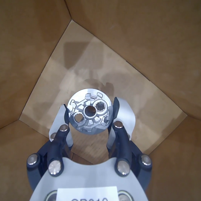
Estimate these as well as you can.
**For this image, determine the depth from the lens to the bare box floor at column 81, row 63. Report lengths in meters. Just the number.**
0.163

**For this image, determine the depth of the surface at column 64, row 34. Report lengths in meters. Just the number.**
0.148

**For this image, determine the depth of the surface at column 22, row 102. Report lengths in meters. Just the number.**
0.160

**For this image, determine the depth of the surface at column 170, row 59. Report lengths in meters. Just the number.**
0.090

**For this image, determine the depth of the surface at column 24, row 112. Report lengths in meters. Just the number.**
0.174

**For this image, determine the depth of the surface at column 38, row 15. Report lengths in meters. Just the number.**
0.083

